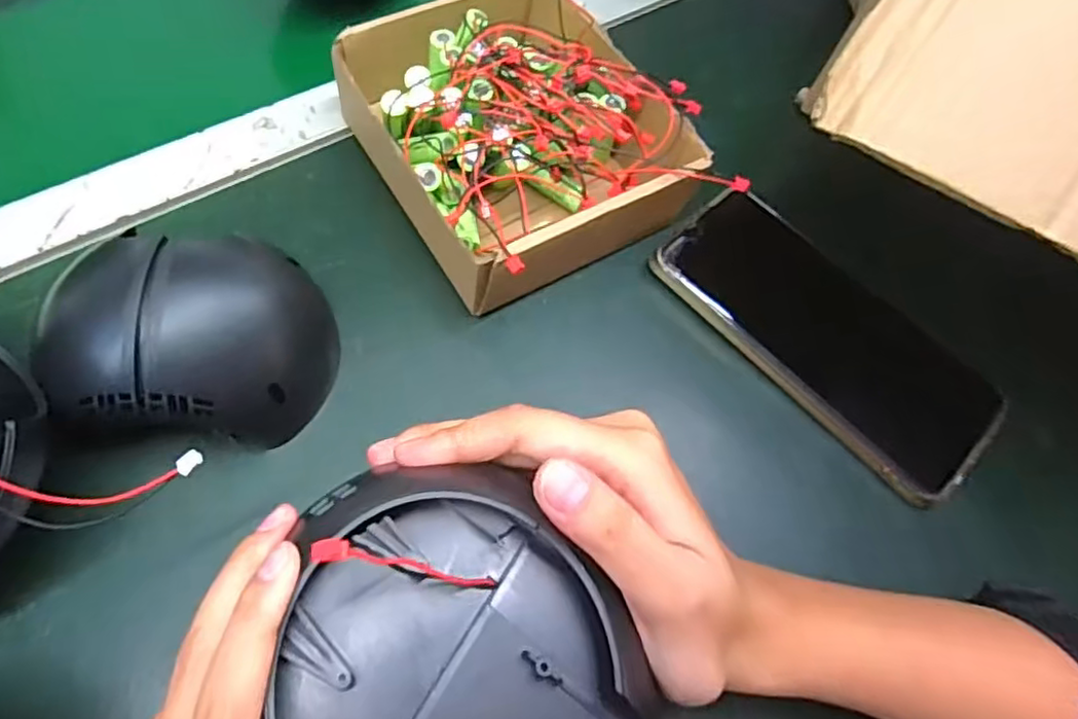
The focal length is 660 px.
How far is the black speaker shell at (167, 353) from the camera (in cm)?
28.9
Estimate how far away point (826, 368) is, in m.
0.324
